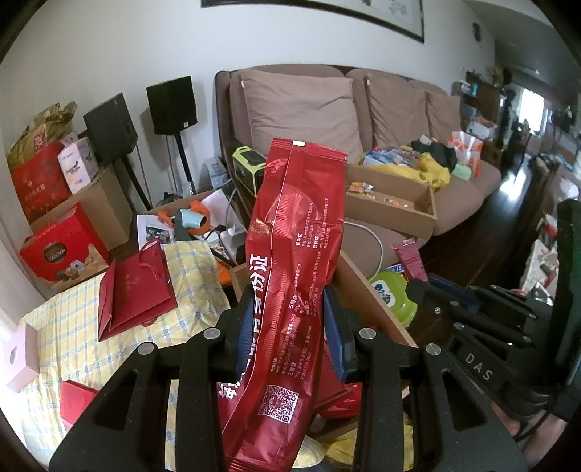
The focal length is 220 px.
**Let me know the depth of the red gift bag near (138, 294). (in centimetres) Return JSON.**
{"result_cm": 28}

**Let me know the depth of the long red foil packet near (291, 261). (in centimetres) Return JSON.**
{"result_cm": 12}

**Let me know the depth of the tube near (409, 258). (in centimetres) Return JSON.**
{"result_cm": 17}

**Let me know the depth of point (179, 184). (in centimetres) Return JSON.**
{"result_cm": 104}

